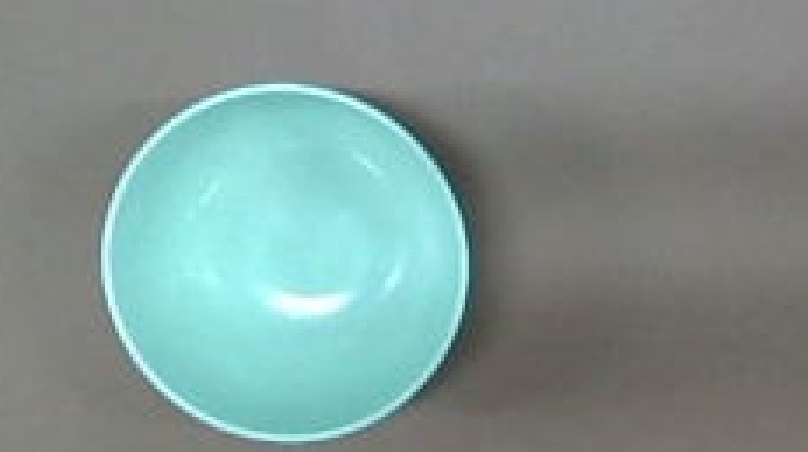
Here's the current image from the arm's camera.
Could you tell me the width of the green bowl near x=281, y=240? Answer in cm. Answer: approximately 13.8 cm
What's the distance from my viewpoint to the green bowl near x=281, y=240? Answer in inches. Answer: approximately 21.7 in
